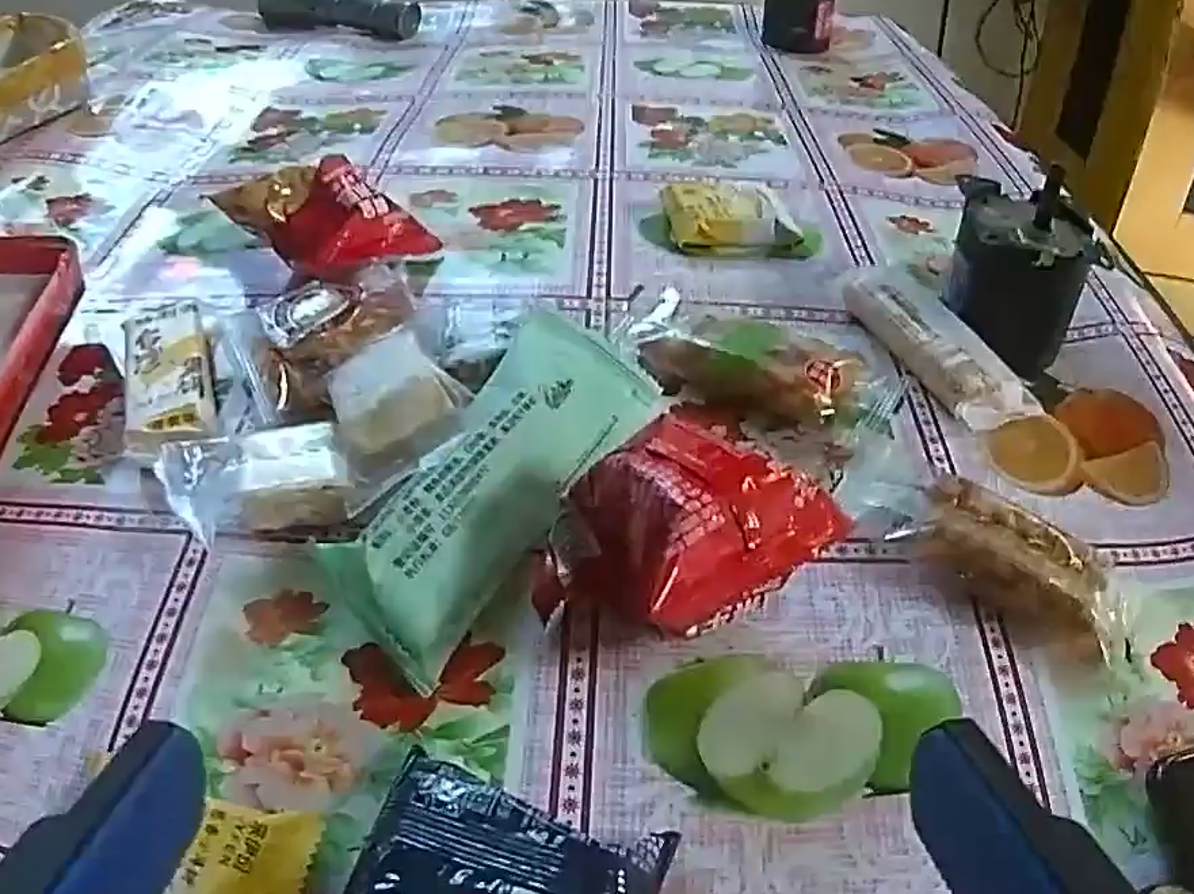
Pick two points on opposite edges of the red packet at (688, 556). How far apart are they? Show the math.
Real size ≈ 4.7 cm
Edge pixels: (609, 457), (734, 614)
Size in pixels = √((734 − 609)² + (614 − 457)²) = 201 px
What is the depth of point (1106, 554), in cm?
22.9
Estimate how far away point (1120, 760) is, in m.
0.179
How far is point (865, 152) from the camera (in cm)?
43.0
